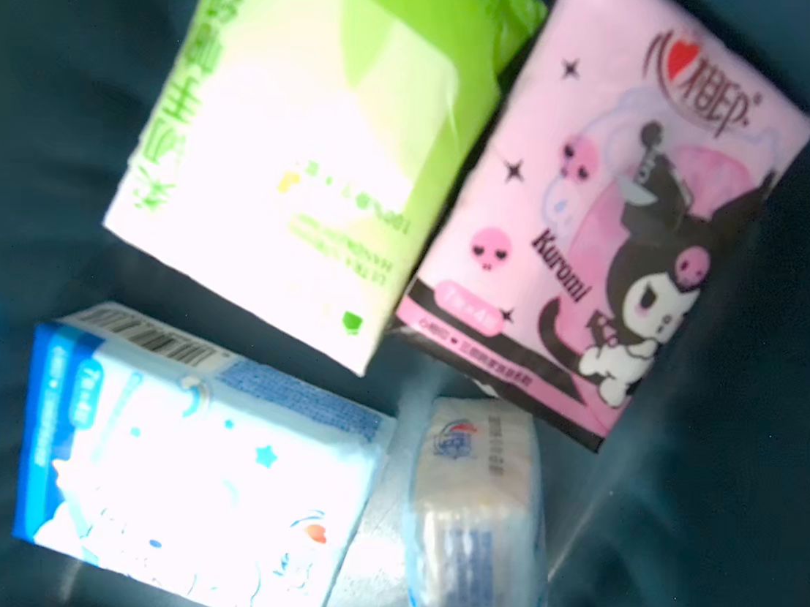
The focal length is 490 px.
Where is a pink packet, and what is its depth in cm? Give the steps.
Position in the image: (646, 140)
Edge pixels: (494, 131), (719, 268)
Span in pixels = √((719 − 494)² + (268 − 131)²) = 263 px
Actual span ≈ 4.8 cm
Depth = focal length × actual span ÷ span in pixels = 490 × 4.8 ÷ 263 = 8.9 cm
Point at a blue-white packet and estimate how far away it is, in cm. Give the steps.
Position in the image: (197, 469)
Edge pixels: (28, 404), (351, 536)
Span in pixels = √((351 − 28)² + (536 − 404)²) = 349 px
Actual span ≈ 7.1 cm
Depth = focal length × actual span ÷ span in pixels = 490 × 7.1 ÷ 349 = 10.0 cm
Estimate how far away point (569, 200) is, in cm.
8.6
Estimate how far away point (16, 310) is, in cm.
9.4
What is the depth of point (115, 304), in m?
0.114
